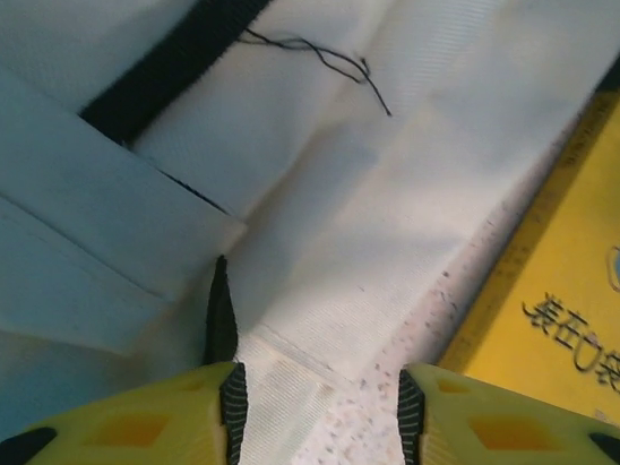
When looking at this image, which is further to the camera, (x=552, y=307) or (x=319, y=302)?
(x=552, y=307)

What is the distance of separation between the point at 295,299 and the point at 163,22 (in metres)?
0.070

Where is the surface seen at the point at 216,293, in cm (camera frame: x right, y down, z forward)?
(-2.1, 1.4, 9.9)

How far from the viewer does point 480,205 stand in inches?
5.36

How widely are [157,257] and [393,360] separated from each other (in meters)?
0.099

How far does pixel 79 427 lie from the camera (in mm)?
65

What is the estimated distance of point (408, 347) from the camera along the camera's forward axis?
15.8 centimetres

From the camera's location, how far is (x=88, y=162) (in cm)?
7.9

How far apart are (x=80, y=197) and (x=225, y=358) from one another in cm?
4.8

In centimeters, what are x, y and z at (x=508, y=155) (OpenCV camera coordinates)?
(6.1, -2.4, 13.4)

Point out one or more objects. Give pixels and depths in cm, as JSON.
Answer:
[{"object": "tabletop", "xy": [371, 428], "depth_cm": 15.4}]

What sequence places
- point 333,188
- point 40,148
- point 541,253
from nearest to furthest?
point 40,148, point 333,188, point 541,253

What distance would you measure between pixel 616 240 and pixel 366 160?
130mm

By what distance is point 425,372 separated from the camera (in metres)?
0.083

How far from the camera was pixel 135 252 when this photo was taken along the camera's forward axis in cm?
8.5

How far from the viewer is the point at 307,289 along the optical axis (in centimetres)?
11.7

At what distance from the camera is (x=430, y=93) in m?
0.123

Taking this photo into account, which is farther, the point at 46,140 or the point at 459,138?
the point at 459,138
